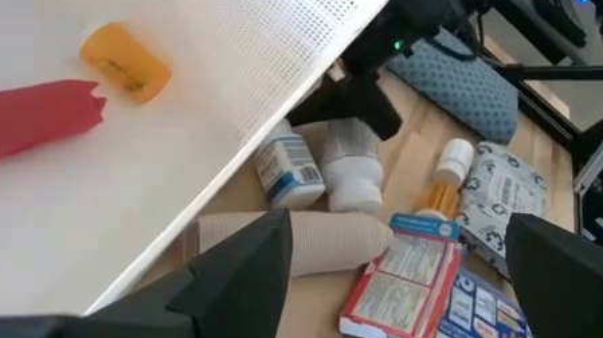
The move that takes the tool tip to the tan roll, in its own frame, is one inch left, six inches down and nine inches forward.
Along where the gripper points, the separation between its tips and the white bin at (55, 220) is six inches.
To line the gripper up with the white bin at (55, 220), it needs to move nine inches left.
